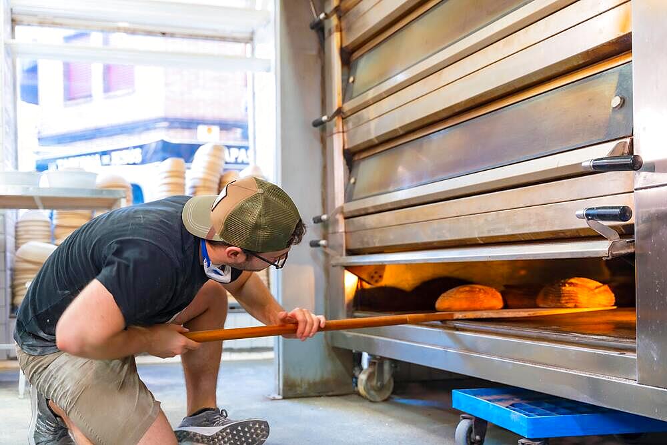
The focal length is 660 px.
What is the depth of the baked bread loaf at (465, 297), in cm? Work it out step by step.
Opposite edges: (435, 303), (503, 300)
Real span ≈ 26.3 cm
Span in the image = √((503 − 435)² + (303 − 300)²) = 68 px
Depth = focal length × real span / span in the image = 660 × 26.3 / 68 = 255.3 cm
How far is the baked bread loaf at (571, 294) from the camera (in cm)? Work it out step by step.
Opposite edges: (537, 294), (615, 294)
Real span ≈ 30.0 cm
Span in the image = 615 − 537 = 78 px
Depth = focal length × real span / span in the image = 660 × 30.0 / 78 = 253.8 cm
